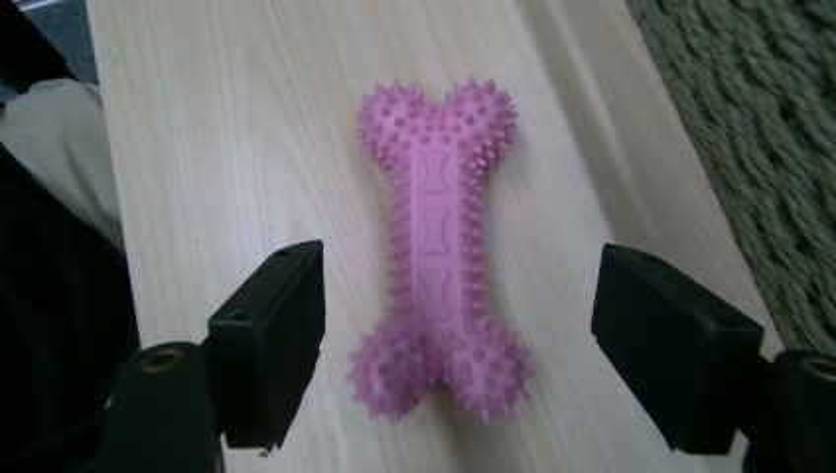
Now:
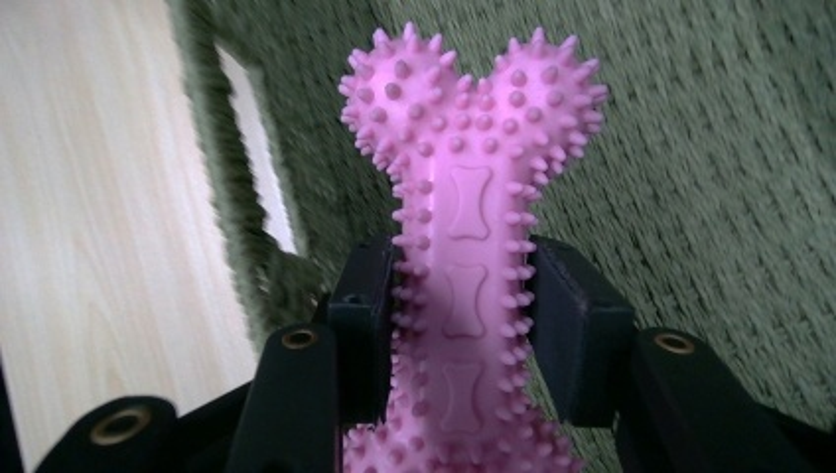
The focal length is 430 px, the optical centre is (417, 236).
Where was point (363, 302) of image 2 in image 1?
on the gripper
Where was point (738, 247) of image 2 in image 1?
out of view
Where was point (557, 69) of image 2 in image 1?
moved
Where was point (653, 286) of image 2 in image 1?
out of view
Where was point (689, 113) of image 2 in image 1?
out of view
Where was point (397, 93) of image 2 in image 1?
moved
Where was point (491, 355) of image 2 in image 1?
moved
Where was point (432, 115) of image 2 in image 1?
moved
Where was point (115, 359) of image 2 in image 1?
[304, 211]
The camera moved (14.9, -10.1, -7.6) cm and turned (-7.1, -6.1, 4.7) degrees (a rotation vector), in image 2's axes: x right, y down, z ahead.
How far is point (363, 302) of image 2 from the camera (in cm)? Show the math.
Match in image 1: it moves with the camera, so can't triangulate
Depth by eye: about 6.9 cm
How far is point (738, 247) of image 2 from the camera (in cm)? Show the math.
Match in image 1: out of view, so can't triangulate
Depth by eye: about 19.8 cm
